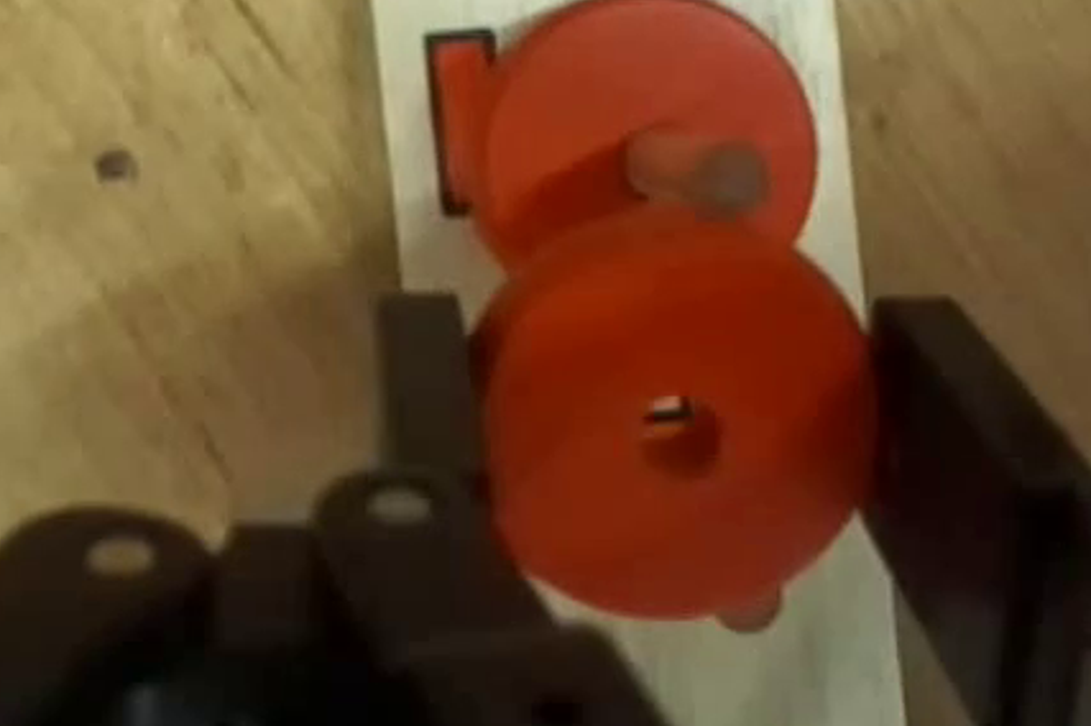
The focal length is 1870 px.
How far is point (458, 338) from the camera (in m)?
0.152
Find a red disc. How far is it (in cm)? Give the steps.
Location: (640, 65)
Endpoints: (479, 136), (808, 109)
Span in pixels = sqrt((808 - 479)^2 + (136 - 109)^2) = 330 px
Physical span: about 3.7 cm
Depth = focal length * physical span / span in pixels = 1870 * 3.7 / 330 = 21.0 cm
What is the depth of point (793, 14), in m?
0.228
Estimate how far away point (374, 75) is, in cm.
22.9
